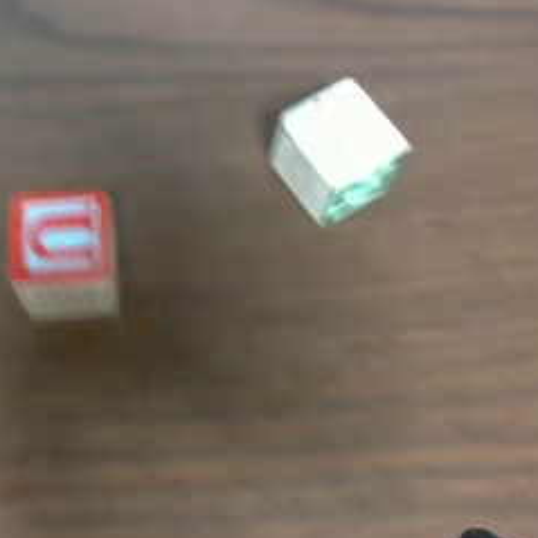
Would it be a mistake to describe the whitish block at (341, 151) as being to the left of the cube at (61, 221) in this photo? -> yes
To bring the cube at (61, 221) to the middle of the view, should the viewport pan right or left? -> left
